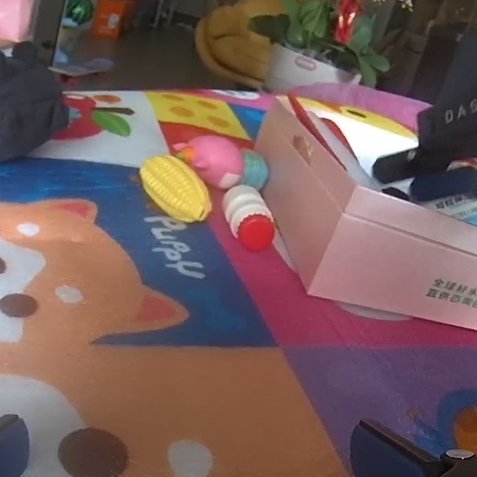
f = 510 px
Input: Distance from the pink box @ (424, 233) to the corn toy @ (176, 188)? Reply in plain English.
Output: The vector from the corn toy to the pink box has a length of 0.148 metres.
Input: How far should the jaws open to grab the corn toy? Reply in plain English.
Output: The corn toy is roughly 0.032 metres across.
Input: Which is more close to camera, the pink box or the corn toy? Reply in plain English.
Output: Comparing the pink box and the corn toy, the smaller distance from the camera belongs to the pink box.
